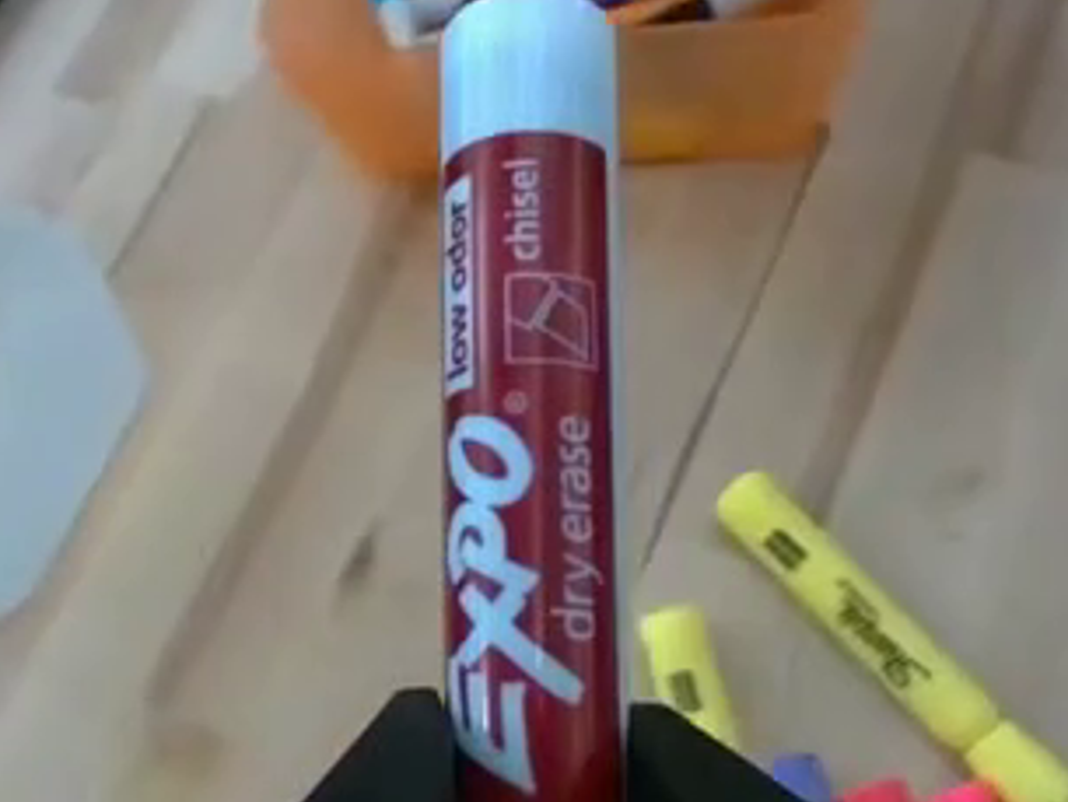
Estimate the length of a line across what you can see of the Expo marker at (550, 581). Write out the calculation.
Actual size ~ 1.5 cm
Opposite edges: (447, 581), (615, 581)
Size in the image = 615 - 447 = 168 px
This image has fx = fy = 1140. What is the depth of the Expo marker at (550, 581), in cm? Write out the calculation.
Distance = focal length * actual size / size in the image = 1140 * 1.5 / 168 = 10.2 cm
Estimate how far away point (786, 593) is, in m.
0.335
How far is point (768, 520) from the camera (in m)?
0.327
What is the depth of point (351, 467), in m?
0.380
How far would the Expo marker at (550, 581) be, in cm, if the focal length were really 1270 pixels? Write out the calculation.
Distance = focal length * actual size / size in the image = 1270 * 1.5 / 168 = 11.3 cm
